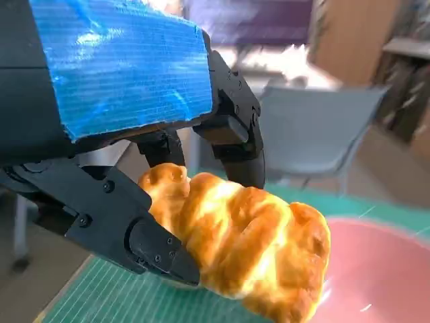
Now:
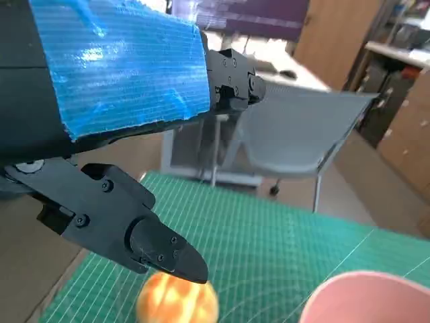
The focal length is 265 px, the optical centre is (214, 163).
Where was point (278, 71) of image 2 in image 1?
[289, 79]
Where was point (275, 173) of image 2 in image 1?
[298, 174]
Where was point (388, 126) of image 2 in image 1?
[416, 124]
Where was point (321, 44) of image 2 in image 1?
[340, 50]
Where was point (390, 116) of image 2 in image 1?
[418, 112]
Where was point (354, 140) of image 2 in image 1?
[384, 141]
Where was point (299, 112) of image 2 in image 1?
[312, 112]
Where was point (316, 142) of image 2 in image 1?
[333, 140]
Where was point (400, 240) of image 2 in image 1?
[408, 213]
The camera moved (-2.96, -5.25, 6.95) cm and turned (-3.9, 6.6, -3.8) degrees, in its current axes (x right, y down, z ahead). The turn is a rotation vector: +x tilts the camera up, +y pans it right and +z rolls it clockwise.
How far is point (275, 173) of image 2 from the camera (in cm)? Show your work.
Same point in image 1: (298, 174)
Lens distortion: small
Corrected for the turn = (298, 174) rotated by (3.9, -6.6, 3.8) degrees = (265, 160)
Parallax in y = 160 - 173 = -13 px
Pixels from centre = 160 - 163 = -3 px
Depth = (focal length * move down - pixels from centre * move ahead) / parallax = (265 * (-5.25) - (-3) * 6.95) / (-13) = (-1391.25 - (-20.85)) / (-13) = -1370.4 / (-13) = 105.4 cm
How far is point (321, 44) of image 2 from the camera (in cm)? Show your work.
Same point in image 1: (340, 50)
Lens distortion: small
Corrected for the turn = (340, 50) rotated by (3.9, -6.6, 3.8) degrees = (315, 42)
Parallax in x = 315 - 321 = -6 px, too small to triangulate
Depth ≈ 269.7 cm
